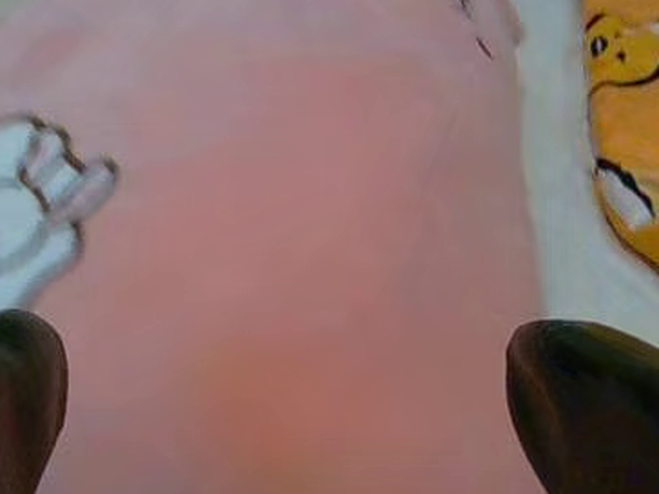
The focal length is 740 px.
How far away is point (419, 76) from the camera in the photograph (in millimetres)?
270

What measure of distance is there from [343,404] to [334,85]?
0.122 meters

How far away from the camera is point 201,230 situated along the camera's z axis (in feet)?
0.668

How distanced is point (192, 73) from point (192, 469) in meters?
0.149

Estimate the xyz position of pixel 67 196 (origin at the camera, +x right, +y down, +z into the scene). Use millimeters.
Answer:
(-79, -15, 214)

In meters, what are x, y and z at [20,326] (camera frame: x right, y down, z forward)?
(-0.041, 0.011, 0.092)

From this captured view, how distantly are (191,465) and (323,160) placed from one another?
4.05 inches

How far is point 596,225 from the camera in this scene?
1.281 feet

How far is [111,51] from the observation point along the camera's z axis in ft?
0.905

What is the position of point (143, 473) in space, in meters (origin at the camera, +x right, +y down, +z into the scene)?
(-0.043, 0.053, 0.165)

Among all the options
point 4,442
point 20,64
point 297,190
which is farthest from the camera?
point 20,64

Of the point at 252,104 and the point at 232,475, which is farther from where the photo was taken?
the point at 252,104

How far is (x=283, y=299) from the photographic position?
19.1 cm

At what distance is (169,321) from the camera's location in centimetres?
18.4

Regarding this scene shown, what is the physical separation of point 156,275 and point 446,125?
0.117 m

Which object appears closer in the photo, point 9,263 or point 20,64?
point 9,263

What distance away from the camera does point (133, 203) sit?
211mm

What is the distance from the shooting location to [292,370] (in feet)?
0.585

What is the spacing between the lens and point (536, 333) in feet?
0.332

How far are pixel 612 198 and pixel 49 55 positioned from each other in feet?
0.919

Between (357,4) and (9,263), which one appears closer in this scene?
(9,263)

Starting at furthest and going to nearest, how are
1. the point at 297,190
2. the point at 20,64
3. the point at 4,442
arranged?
the point at 20,64 → the point at 297,190 → the point at 4,442

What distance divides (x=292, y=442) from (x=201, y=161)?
0.095 m
